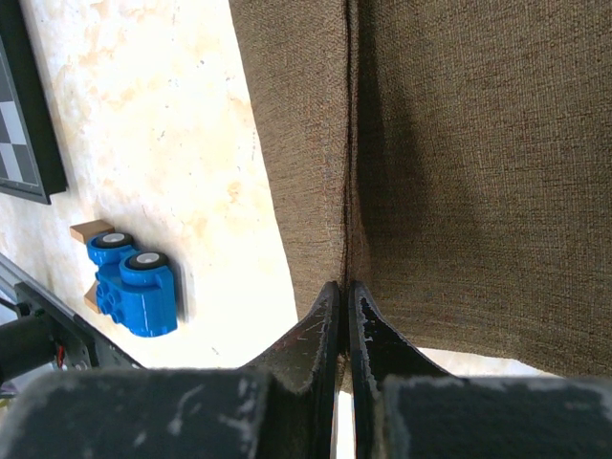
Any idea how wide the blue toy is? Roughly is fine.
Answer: 6 centimetres
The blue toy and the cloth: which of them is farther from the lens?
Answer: The blue toy
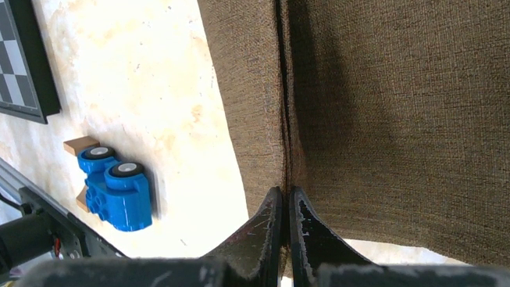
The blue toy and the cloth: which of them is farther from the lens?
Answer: The blue toy
